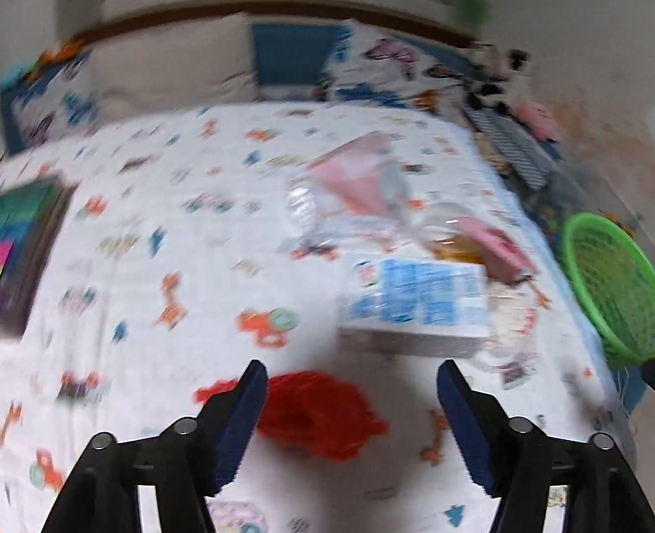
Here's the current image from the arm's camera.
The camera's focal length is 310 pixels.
- How far is point [364, 239] away from point [118, 244], in inches?
- 9.8 inches
- Along the viewing direction, how far away is point [105, 296], in inches?
- 8.9 inches
- Depth estimate for point [241, 174], please. I need it in inches.
- 13.4 inches
- At what distance from the camera does point [118, 244] appear, in inches?
- 10.3 inches
- Roughly how much farther back than point [490, 306] is point [102, 142], in inches?
- 5.7 inches
- point [364, 239] further than 6.2 inches from cam
- Yes
- Quick one: depth of point [412, 476], in inches?
- 6.8 inches
